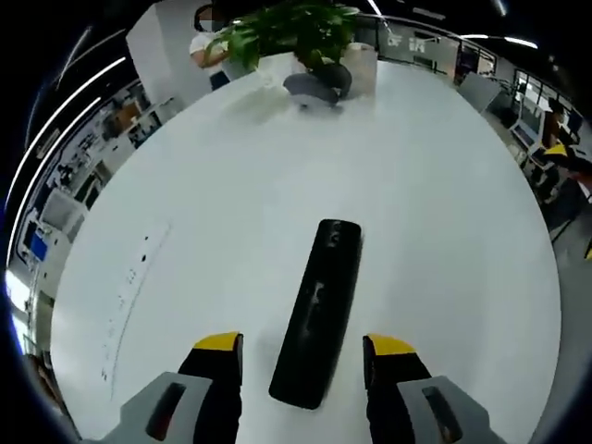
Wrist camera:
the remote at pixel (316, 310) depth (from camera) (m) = 0.136
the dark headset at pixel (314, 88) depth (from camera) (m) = 0.268
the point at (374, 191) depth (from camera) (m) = 0.201
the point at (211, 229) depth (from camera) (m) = 0.204
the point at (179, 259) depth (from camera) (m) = 0.189
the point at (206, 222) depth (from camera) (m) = 0.211
